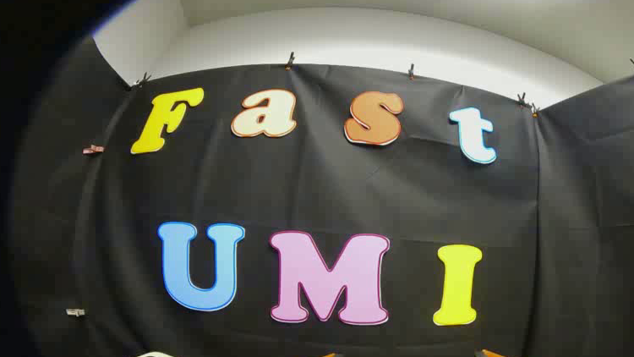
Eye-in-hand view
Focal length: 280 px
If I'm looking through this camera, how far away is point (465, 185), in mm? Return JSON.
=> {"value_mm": 871}
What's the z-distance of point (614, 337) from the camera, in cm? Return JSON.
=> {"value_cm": 30}
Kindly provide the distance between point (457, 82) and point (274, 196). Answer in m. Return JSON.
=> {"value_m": 1.01}
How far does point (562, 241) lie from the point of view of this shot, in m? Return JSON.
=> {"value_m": 0.66}
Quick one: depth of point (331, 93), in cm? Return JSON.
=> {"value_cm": 106}
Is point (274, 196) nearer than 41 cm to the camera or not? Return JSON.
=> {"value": false}
